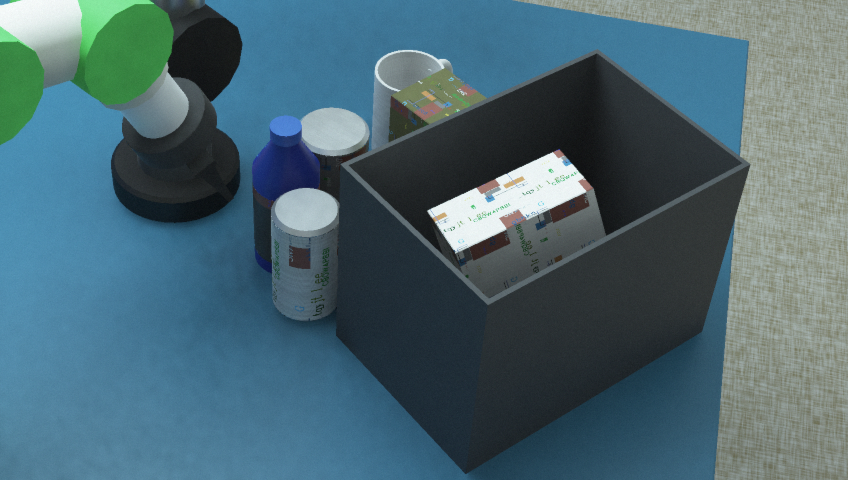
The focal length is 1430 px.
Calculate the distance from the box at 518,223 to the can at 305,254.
0.22 metres.
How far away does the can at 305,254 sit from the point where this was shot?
1.32 metres.
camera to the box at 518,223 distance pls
1.21 metres.
